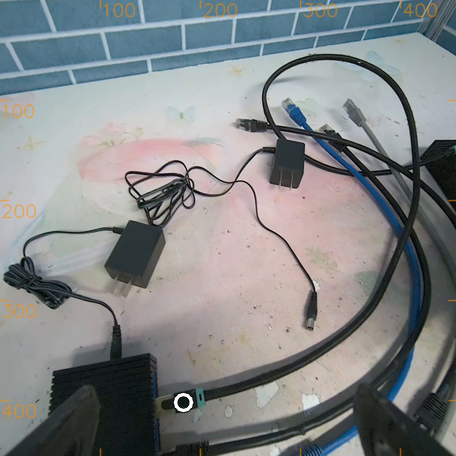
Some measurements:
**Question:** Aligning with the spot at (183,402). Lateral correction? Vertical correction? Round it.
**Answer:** I'd say 3 centimeters left and 9 centimeters down.

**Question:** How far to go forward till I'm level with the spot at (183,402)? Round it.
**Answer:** Around 6 centimeters forward.

